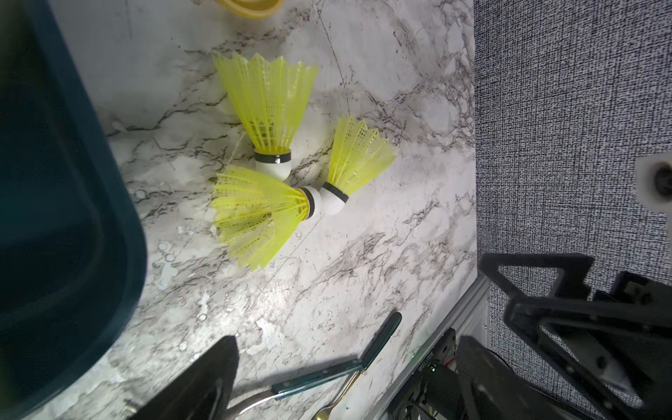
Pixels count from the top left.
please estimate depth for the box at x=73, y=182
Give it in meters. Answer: 0.118 m
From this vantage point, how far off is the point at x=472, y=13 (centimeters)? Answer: 39.4 cm
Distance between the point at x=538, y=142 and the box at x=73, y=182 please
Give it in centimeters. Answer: 62.6 cm
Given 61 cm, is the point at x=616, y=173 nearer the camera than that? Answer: yes
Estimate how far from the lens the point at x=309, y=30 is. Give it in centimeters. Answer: 19.9 cm
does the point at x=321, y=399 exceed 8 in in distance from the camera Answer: yes
